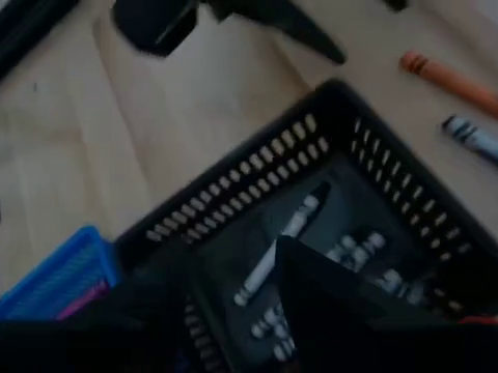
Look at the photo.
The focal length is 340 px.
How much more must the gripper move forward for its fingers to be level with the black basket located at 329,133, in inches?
About 3.3 in.
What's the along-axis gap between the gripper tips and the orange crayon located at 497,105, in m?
0.072 m more.
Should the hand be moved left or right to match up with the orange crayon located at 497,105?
My answer: right.
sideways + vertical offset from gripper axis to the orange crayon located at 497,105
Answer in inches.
You'd move 5.3 in to the right and 1.4 in up.
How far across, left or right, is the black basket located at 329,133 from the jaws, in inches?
From here, 2.3 in to the right.
